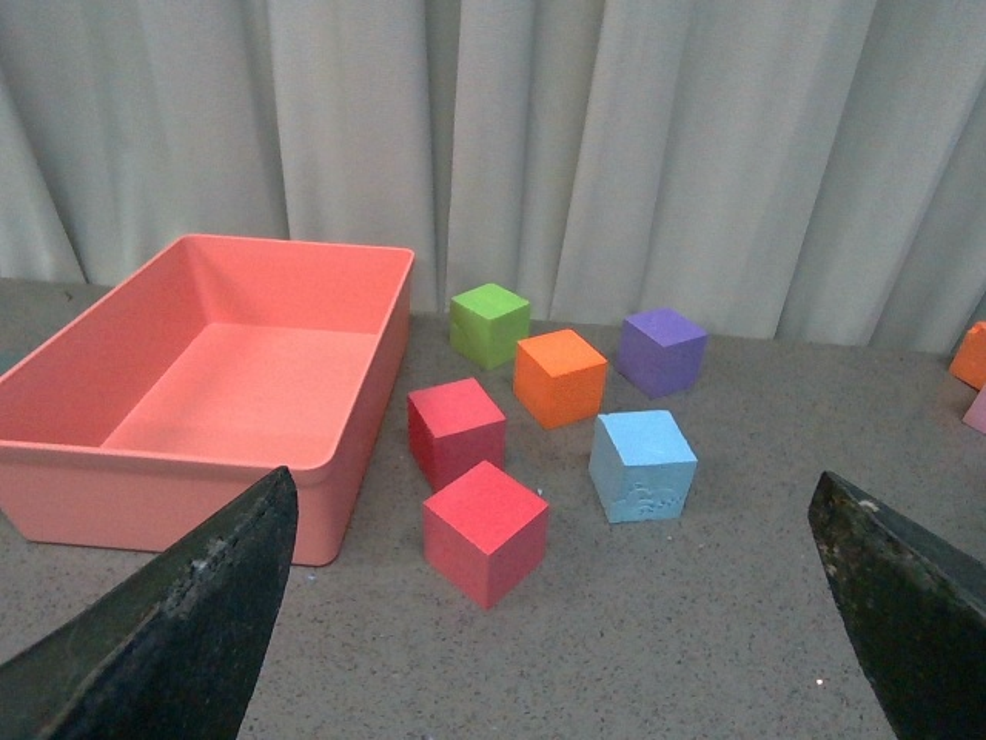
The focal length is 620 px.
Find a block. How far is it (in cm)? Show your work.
Position in the image: (484, 520)
Edge pixels: (442, 573), (526, 489)
Span in pixels = √((526 − 442)² + (573 − 489)²) = 119 px
Physical span ≈ 7.9 cm
Depth = focal length × physical span ÷ span in pixels = 620 × 7.9 ÷ 119 = 41.2 cm
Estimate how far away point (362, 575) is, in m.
0.417
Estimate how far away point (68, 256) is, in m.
0.749
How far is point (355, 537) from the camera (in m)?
0.445
